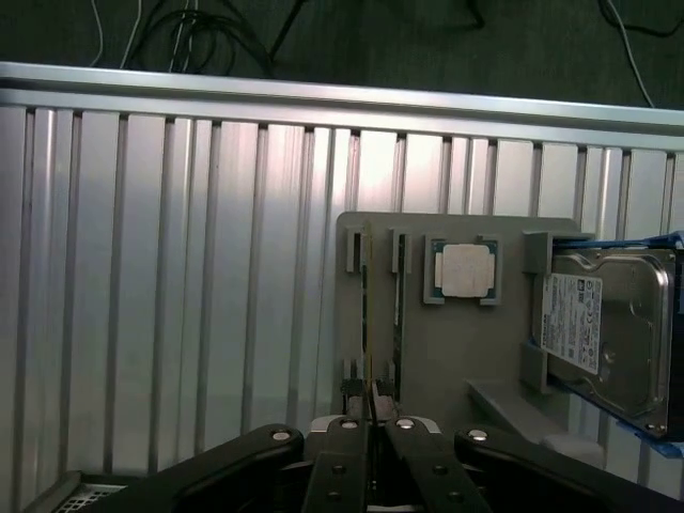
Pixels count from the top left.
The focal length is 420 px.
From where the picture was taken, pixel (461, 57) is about 121 cm away.
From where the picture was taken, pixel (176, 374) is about 37 cm away.
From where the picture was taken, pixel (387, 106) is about 36 cm away.
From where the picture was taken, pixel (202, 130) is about 36 cm away.
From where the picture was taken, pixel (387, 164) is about 37 cm away.
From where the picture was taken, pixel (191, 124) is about 36 cm away.
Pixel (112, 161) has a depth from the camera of 36 cm.
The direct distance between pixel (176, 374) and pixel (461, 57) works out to 119 cm.
